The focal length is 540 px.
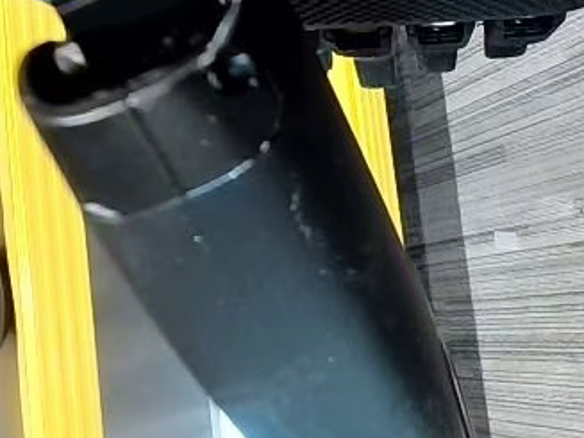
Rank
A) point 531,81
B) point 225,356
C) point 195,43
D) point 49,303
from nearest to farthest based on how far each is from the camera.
point 195,43 < point 225,356 < point 49,303 < point 531,81

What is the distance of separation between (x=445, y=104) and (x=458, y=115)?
0.035 m

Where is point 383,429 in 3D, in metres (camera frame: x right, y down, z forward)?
(0.015, 0.035, 0.088)

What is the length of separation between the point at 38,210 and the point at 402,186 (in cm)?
60.7

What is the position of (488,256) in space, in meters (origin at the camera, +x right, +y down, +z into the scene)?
(0.305, 0.058, 0.805)

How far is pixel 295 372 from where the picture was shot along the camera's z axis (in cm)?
7.9

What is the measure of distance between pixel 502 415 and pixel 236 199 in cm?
85.0

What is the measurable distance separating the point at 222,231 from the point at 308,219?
11 mm

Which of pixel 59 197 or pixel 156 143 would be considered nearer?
pixel 156 143

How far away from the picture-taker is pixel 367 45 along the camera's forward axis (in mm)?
108

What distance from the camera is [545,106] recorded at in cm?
71.3

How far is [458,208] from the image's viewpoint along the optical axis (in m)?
0.857

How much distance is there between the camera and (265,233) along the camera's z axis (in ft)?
0.217

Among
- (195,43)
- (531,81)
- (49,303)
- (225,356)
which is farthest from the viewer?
(531,81)

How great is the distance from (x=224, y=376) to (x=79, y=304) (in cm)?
50.8

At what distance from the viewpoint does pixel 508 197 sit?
0.770m

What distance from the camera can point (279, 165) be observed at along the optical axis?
0.063 metres

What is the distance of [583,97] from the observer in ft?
2.178

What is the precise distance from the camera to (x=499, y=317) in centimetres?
79.0

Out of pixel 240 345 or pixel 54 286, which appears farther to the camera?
pixel 54 286

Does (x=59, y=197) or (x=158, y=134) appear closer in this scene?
(x=158, y=134)

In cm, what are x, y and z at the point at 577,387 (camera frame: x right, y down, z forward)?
(38.6, 22.9, 68.2)

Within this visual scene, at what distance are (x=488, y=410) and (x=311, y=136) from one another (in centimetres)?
86.2
